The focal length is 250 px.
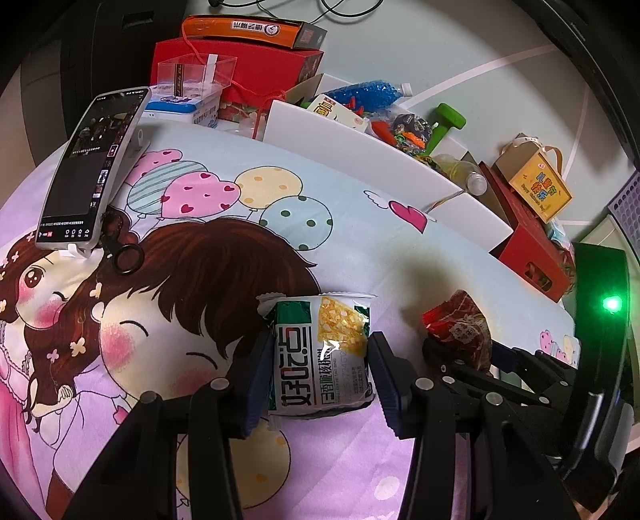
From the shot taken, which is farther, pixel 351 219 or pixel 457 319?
pixel 351 219

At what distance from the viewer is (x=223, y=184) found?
19.1 cm

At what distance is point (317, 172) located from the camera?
24.2 cm

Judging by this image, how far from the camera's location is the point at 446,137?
1.559ft

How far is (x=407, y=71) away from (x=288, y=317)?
0.58 metres

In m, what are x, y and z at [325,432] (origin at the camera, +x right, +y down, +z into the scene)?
(0.004, 0.091, 0.122)

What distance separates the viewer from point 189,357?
0.12 m

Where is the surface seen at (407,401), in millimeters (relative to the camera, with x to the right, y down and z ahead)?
(29, 42, 70)

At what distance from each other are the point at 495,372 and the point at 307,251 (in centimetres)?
22.3

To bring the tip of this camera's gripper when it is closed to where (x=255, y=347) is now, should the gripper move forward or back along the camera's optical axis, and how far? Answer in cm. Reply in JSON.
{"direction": "back", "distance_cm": 3.0}

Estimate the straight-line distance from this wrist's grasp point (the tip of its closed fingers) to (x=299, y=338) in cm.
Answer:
1.8

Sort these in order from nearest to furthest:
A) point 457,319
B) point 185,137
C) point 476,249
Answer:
point 457,319 → point 185,137 → point 476,249

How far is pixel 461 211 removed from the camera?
30.3 centimetres

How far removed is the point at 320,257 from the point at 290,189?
0.244 feet

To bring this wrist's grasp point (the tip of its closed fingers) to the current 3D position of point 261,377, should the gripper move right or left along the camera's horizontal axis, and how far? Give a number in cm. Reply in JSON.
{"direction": "left", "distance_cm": 2.2}

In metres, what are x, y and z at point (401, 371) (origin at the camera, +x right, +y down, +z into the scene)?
(0.032, 0.037, 0.085)

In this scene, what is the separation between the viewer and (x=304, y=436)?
0.12 meters

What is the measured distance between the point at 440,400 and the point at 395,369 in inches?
0.93

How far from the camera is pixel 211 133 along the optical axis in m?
0.23

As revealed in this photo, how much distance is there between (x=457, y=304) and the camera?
0.16m

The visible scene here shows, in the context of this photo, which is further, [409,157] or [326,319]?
[409,157]

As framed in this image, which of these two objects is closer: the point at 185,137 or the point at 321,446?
the point at 321,446

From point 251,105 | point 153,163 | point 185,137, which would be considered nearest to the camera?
point 153,163

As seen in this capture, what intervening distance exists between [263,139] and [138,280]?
0.811ft

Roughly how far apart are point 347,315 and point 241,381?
0.211 ft

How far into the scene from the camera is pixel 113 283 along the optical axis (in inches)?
4.57

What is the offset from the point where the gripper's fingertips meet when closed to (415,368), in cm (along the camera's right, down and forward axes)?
(7.2, 3.4, 3.3)
